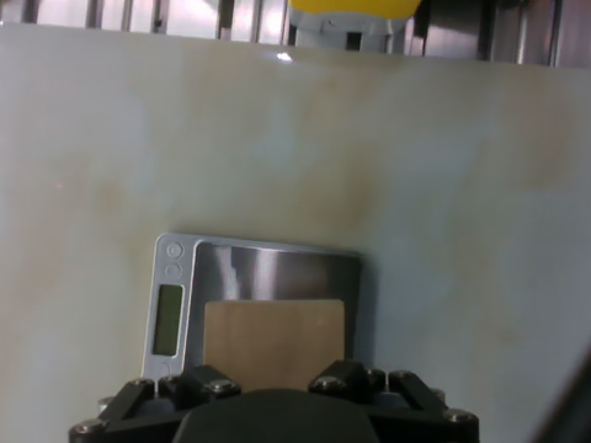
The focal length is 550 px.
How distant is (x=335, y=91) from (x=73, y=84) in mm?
162

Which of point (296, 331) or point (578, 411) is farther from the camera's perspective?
point (578, 411)

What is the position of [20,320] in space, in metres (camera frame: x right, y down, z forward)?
(-0.171, 0.062, 0.345)

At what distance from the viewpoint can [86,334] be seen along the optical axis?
34.6 centimetres

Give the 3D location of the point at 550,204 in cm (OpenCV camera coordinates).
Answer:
(15.7, -1.0, 34.8)

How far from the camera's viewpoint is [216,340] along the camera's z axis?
170 millimetres

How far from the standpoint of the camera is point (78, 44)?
34.1cm

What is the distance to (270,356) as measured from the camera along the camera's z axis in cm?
16.9

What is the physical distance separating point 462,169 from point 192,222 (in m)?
0.17

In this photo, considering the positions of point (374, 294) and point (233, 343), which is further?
point (374, 294)

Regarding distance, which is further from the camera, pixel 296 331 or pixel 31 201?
pixel 31 201

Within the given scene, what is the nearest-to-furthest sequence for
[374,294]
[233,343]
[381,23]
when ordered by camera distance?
[233,343] → [381,23] → [374,294]

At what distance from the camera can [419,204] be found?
347 millimetres

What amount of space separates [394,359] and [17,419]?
0.24 meters

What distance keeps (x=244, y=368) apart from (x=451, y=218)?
217 millimetres

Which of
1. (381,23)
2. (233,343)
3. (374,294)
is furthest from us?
(374,294)

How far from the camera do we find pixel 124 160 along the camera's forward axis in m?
0.34

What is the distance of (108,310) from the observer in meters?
0.35

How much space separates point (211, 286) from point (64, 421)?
12.7 centimetres

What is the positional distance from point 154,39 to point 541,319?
29.5cm

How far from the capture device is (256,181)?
345 mm

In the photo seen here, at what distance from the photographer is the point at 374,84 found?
0.34 m

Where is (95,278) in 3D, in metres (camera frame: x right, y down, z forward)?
(-0.125, 0.036, 0.345)
